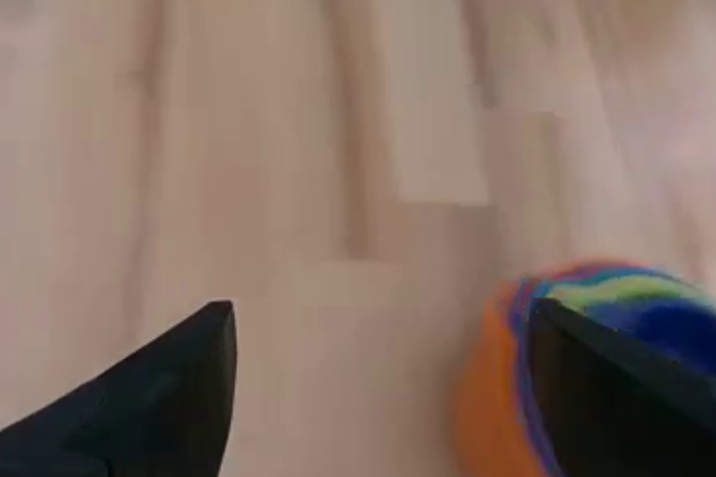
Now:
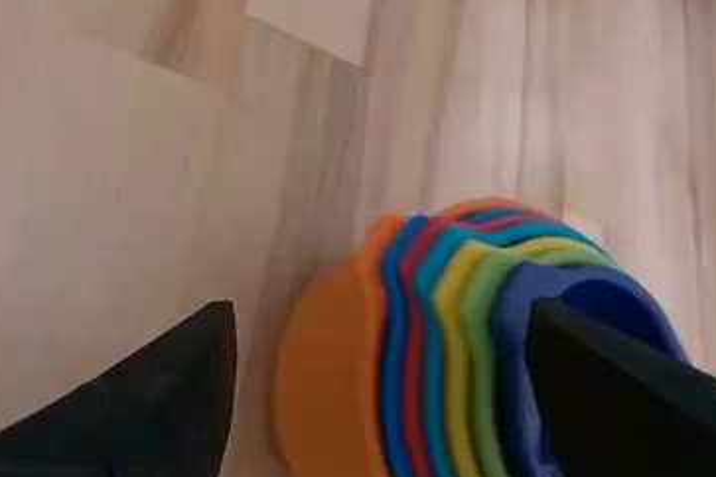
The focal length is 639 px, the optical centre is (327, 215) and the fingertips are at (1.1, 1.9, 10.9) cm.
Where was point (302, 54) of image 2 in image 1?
[445, 213]
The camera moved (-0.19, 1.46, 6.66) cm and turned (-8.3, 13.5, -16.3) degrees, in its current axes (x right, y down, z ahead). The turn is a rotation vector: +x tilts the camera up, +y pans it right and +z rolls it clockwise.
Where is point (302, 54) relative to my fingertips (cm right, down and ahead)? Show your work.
Match in image 1: (445, 213)
Lens distortion: small
Without the rotation = (445, 213) rotated by (8.3, -13.5, 16.3) degrees = (304, 133)
Disparity in y = 133 - 54 = 79 px
Pixels from centre = 133 - 215 = -82 px
Depth = (focal length * move down - pixels from centre * move ahead) / disparity = (639 * 1.46 - (-82) * 6.66) / 79 = (932.94 - (-546.12)) / 79 = 1479.06 / 79 = 18.7 cm
Right of the camera = (x - centre x) * depth / focal length = (302 - 327) * 18.7 / 639 = -0.7 cm
Down from the camera = (y - centre y) * depth / focal length = (54 - 215) * 18.7 / 639 = -4.7 cm
Offset = (right, down, depth) - fingertips = (-0.7, -4.7, 18.7) - (1.1, 1.9, 10.9) = (-1.8, -6.6, 7.8) cm
Is that point where the fingertips would close? no
